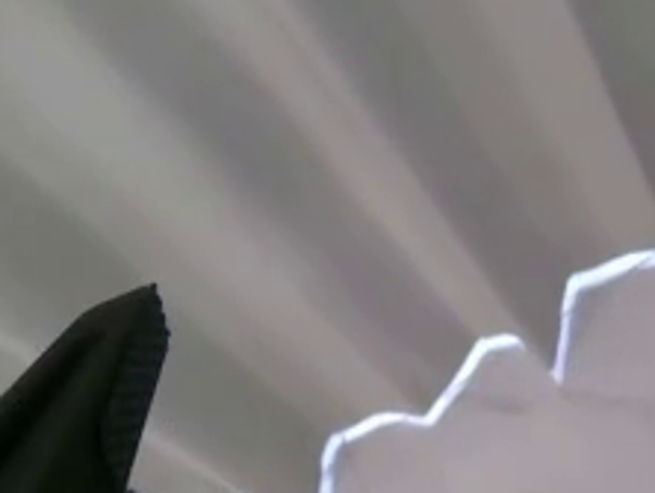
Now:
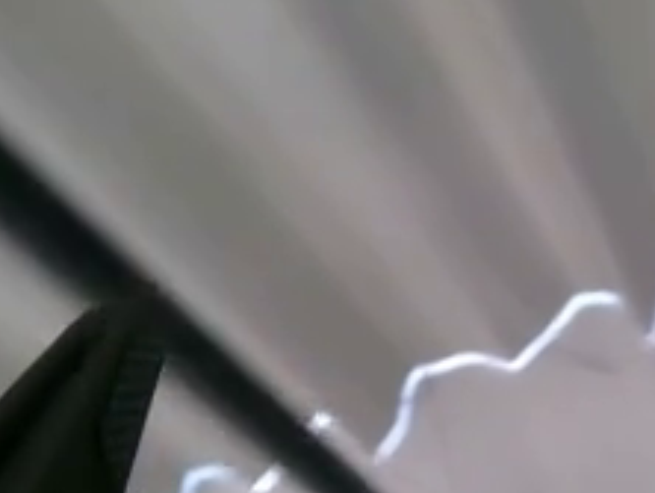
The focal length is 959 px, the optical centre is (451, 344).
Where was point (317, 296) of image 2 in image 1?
[220, 380]
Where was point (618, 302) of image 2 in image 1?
[519, 343]
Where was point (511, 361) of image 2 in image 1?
[425, 415]
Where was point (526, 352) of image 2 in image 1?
[438, 404]
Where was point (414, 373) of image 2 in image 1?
[331, 442]
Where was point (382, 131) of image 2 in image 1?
[259, 210]
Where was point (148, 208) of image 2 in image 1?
[34, 316]
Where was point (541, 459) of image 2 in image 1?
out of view
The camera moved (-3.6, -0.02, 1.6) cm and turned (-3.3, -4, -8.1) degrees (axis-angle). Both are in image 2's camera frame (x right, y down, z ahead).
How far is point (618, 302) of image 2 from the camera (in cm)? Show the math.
Match in image 1: (519, 343)
Lens distortion: small
Corrected for the turn = (519, 343) rotated by (3.3, 4, 8.1) degrees = (590, 302)
Shift in x = 590 - 618 = -28 px
Pixels from centre = 590 - 451 = 139 px
Depth = (focal length * move right - pixels from centre * move ahead) / shift = (959 * (-3.6) - 139 * 1.6) / (-28) = (-3452.4 - 222.4) / (-28) = -3674.8 / (-28) = 131.2 cm
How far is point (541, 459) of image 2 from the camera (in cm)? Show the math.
Match in image 1: out of view, so can't triangulate
Estimated depth: about 124.6 cm
